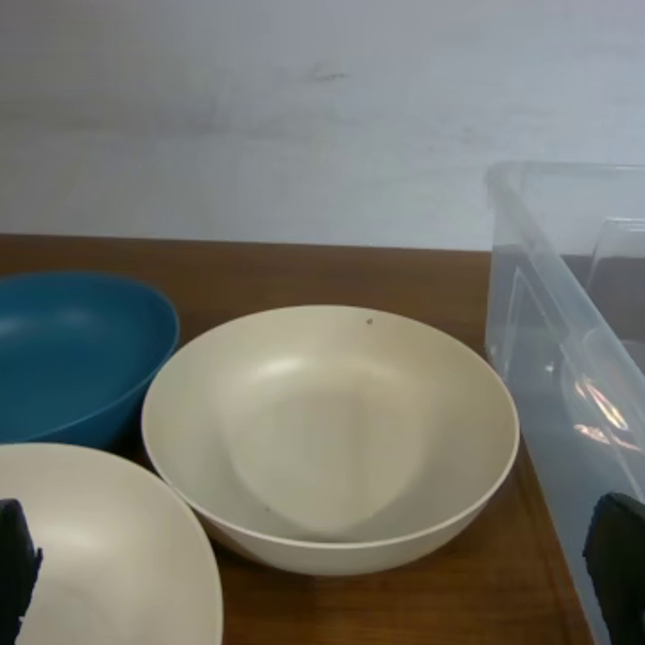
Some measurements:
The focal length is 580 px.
Prompt: Is the blue plate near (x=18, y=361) still farther away than 100 millimeters along the line the tool tip is pointing?
Response: yes

Prompt: Is the white bowl near (x=328, y=420) still farther away than 97 millimeters along the line the tool tip is pointing?
Response: yes

Prompt: Relative to the gripper, how far over to the left or right is the blue plate?
Response: 220 millimeters left

